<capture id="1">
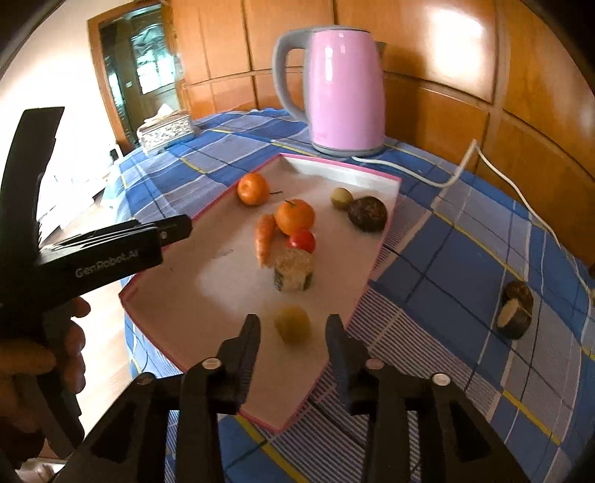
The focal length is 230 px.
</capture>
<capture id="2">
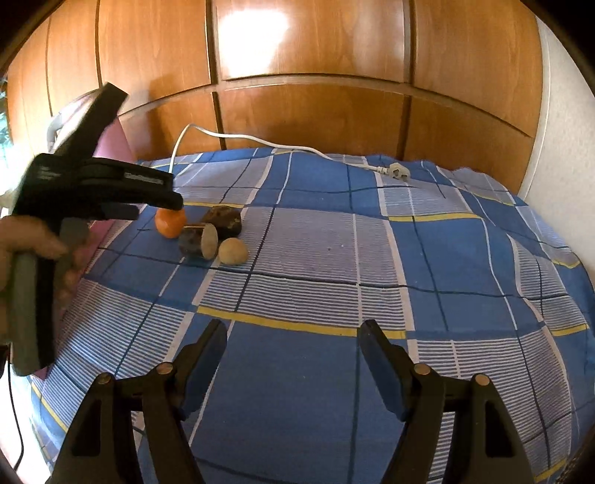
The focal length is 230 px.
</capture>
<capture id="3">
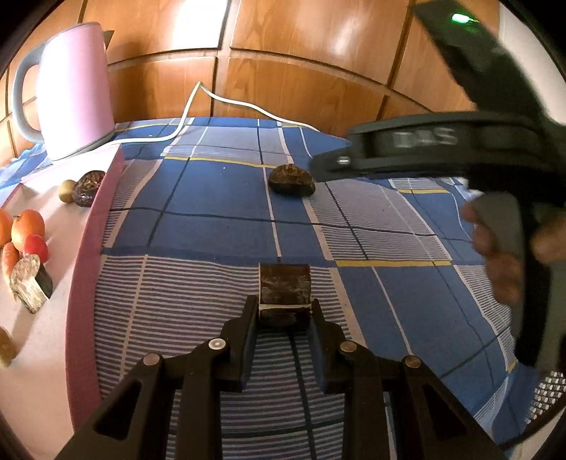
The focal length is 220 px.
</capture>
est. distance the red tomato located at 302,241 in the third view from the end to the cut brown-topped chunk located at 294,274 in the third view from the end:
0.040 metres
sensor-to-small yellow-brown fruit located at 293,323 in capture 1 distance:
0.160 metres
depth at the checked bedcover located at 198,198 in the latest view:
0.189 metres
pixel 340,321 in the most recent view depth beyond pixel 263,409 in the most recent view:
0.047 metres
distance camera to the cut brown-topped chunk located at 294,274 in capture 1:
0.180 metres
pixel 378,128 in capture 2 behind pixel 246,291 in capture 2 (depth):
0.195 metres
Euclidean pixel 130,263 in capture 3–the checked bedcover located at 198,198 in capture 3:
0.091 metres
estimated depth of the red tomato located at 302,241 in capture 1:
0.208 metres
